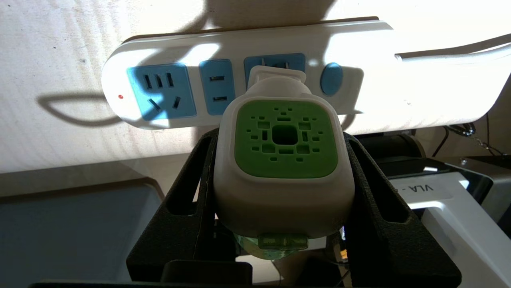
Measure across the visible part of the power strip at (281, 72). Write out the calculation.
Actual size ≈ 18.3 cm
Opposite edges: (103, 87), (396, 64)
Size in pixels = √((396 - 103)² + (87 - 64)²) = 294 px
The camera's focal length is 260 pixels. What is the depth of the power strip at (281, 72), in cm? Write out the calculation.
Distance = focal length × actual size / size in pixels = 260 × 18.3 / 294 = 16.2 cm
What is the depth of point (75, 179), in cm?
135.9
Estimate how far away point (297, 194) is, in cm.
7.6
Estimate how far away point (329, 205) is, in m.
0.08
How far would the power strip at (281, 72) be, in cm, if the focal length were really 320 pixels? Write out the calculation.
Distance = focal length × actual size / size in pixels = 320 × 18.3 / 294 = 19.9 cm
